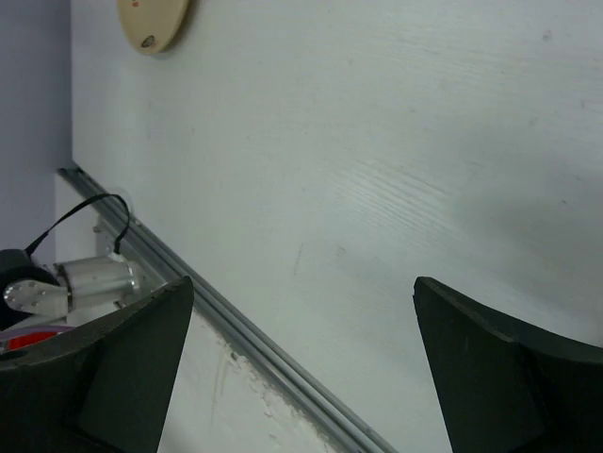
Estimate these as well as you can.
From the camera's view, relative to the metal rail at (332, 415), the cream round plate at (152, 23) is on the left.
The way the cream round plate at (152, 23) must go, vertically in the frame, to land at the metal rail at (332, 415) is down.
